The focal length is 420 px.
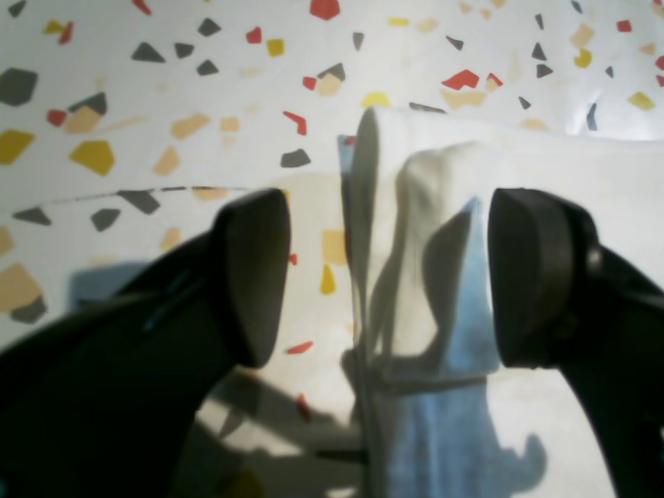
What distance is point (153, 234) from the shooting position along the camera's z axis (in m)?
0.143

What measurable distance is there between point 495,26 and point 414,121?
0.092m

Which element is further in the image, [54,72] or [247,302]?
[54,72]

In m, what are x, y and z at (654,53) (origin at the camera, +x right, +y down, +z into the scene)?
(0.155, -0.095, 0.178)

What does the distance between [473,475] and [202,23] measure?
186 mm

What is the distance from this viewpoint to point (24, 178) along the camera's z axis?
0.478ft

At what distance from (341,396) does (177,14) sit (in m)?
0.152

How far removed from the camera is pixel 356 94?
6.46 inches

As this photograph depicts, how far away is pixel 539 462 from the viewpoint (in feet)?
0.413

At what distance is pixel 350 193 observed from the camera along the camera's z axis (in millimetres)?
150

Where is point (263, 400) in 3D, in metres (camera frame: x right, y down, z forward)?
(-0.020, 0.045, 0.130)

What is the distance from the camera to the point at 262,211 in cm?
9.6

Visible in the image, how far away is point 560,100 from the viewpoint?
0.168 metres

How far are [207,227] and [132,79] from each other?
0.062 meters

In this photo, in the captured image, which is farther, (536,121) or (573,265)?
(536,121)

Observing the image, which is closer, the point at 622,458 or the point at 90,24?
the point at 622,458

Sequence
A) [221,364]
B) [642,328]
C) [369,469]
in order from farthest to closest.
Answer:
1. [369,469]
2. [221,364]
3. [642,328]

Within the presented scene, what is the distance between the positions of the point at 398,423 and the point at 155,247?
0.304 ft

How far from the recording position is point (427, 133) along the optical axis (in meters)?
0.127

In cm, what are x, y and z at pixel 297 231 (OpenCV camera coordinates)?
(-1.1, -0.6, 14.7)

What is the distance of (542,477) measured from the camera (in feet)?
0.409

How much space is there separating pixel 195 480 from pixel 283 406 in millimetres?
29

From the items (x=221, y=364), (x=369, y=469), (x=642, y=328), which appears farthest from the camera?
(x=369, y=469)
